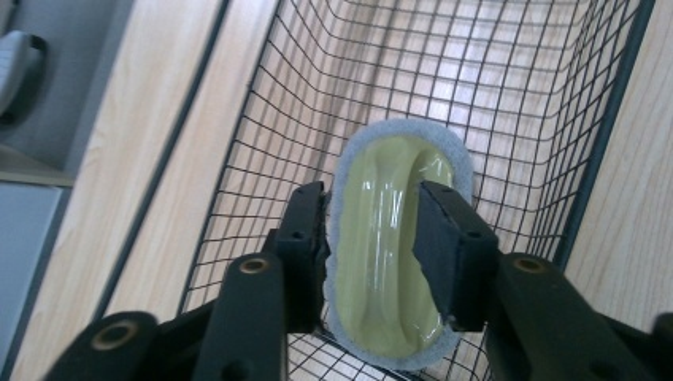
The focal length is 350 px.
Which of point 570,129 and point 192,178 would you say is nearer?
point 570,129

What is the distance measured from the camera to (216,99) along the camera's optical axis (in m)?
0.277

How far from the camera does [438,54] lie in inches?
8.44

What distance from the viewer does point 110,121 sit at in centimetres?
32.3

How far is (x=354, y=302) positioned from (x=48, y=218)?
139.5 cm

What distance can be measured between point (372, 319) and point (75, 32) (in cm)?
169.8

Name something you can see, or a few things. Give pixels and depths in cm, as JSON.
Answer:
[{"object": "glossy yellow-green scrubber", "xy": [392, 238], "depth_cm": 16.7}]

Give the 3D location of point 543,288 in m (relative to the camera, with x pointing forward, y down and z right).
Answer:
(0.063, 0.018, 0.038)

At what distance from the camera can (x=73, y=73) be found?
130.6 centimetres

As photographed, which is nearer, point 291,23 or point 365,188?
point 365,188

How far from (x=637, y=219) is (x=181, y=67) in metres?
0.333

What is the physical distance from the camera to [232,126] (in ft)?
0.880

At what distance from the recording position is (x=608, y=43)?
182mm

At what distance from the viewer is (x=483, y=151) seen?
0.199 metres

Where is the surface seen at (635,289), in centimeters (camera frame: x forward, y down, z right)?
(16.8, 4.9, 14.7)

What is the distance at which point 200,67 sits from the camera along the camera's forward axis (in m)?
0.288

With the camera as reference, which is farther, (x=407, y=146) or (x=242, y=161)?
(x=242, y=161)

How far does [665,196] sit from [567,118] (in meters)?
0.058
